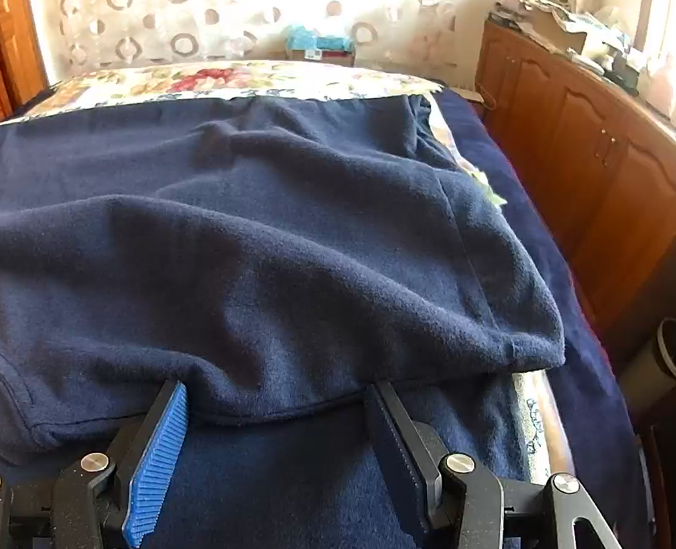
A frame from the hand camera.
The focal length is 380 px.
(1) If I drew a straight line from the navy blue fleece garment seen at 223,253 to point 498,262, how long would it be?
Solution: 110mm
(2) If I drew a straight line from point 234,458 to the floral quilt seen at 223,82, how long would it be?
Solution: 1164mm
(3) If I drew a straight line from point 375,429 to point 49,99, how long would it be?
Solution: 1355mm
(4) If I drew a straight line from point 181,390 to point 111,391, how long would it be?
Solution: 29mm
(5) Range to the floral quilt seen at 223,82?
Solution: 1022mm
